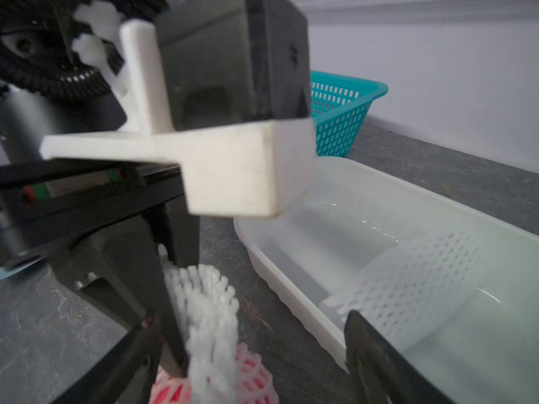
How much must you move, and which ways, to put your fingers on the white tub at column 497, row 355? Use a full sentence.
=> In the end effector's own frame, reaching the white tub takes a move of 17.8 cm right, 8.3 cm down and 3.8 cm forward.
